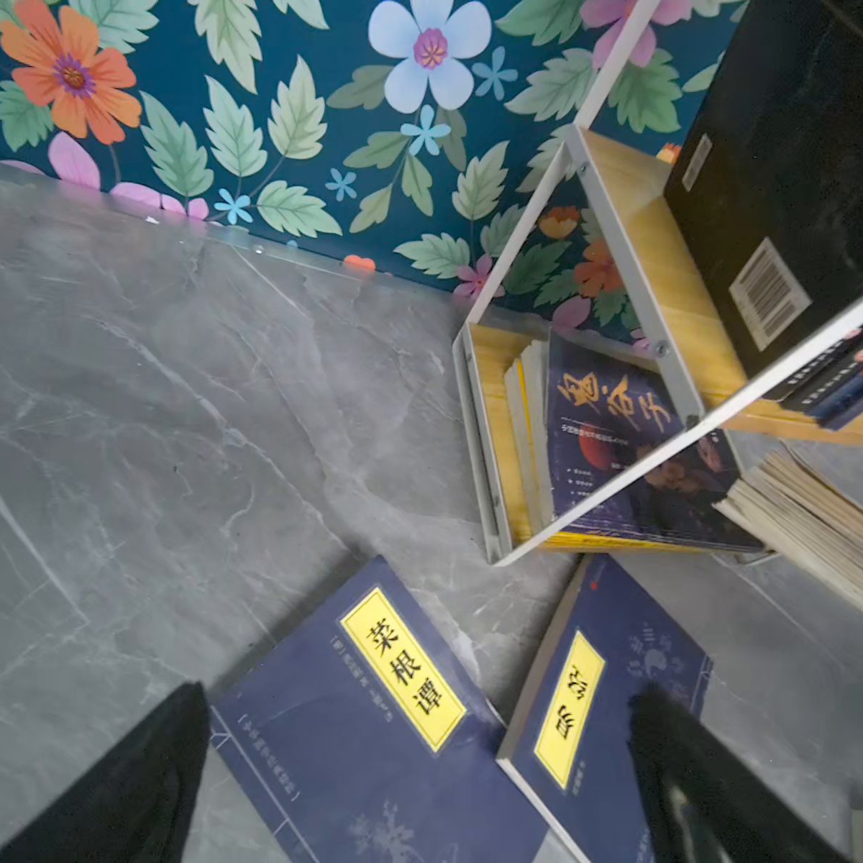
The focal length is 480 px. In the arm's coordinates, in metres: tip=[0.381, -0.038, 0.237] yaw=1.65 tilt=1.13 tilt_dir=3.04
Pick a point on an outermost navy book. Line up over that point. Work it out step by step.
Outermost navy book: pixel (612, 418)
Spot straight below the gripper: (277, 779)
Gap right in the image ≈ 0.222 m
Gap up in the image ≈ 0.229 m
Image right, in the arm's axes = (cos(yaw), sin(yaw)) = (cos(1.65), sin(1.65)) = (-0.079, 0.997)
Image up, in the arm's axes = (-sin(yaw), cos(yaw)) = (-0.997, -0.079)
Move = gap right × image right + gap up × image up = 0.222 × (-0.079, 0.997) + 0.229 × (-0.997, -0.079) = (-0.246, 0.203) m
New position = tip + move = (0.381, -0.038) + (-0.246, 0.203) = (0.135, 0.165) m
Length of the move = √((-0.246)² + 0.203²) = 0.319 m
Lined up before moving (within 0.02 m)? 0.319 ≥ 0.02, so no
